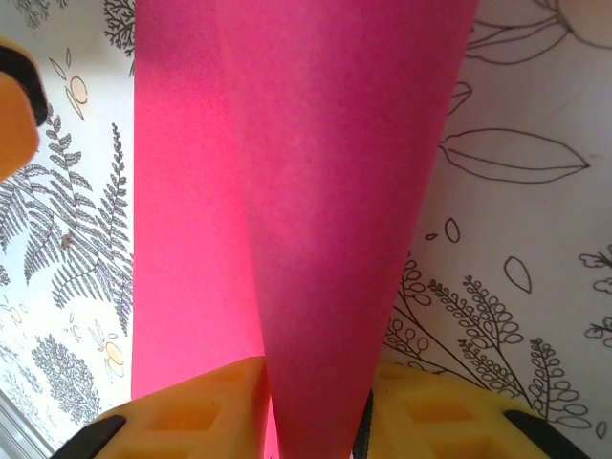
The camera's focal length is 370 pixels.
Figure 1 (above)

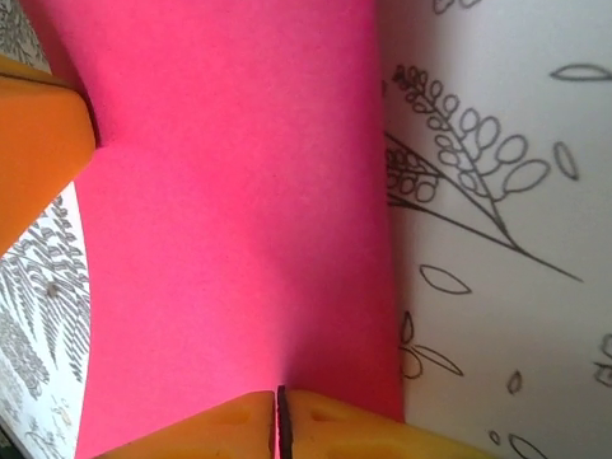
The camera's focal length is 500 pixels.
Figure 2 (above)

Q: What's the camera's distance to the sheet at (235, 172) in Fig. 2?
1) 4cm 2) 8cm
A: 2
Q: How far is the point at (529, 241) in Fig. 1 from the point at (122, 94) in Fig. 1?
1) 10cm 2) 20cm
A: 1
